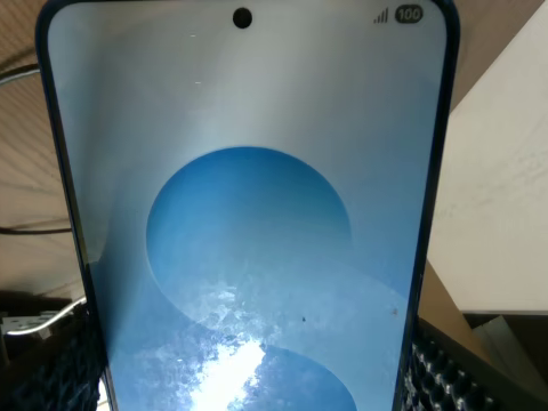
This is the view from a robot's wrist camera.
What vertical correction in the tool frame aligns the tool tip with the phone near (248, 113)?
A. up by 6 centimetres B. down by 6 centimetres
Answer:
A
